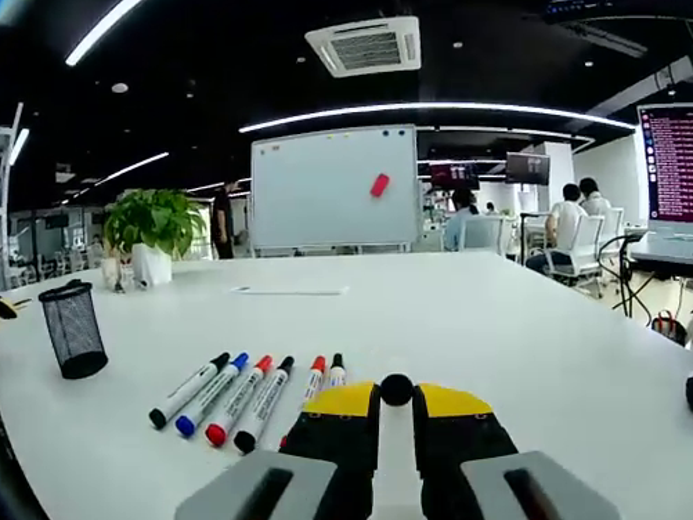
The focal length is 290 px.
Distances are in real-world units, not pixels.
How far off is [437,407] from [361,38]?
106.68 inches

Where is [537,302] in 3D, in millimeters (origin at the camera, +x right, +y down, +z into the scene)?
(306, 71, 396)

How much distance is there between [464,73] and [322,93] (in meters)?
1.865

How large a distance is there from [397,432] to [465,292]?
0.392 metres

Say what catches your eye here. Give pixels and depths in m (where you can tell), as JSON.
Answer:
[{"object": "whiteboard", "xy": [334, 187], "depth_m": 1.432}, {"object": "pen holder", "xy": [71, 328]}]

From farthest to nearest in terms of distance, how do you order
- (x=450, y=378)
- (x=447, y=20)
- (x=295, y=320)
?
(x=447, y=20) → (x=295, y=320) → (x=450, y=378)

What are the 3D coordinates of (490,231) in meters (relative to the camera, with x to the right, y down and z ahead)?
(1.334, -0.264, 2.476)

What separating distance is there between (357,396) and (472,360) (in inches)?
8.43

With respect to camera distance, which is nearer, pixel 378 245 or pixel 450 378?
pixel 450 378

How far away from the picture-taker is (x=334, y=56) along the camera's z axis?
88.76 inches

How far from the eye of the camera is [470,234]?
8.250ft

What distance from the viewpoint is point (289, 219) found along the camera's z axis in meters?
1.516

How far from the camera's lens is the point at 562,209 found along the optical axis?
237.5 centimetres

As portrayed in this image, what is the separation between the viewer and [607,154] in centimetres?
363.7

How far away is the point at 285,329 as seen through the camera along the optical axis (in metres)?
0.393

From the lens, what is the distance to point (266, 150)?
1.493 meters

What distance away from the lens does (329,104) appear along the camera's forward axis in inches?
150.35

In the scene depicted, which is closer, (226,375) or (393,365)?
(226,375)
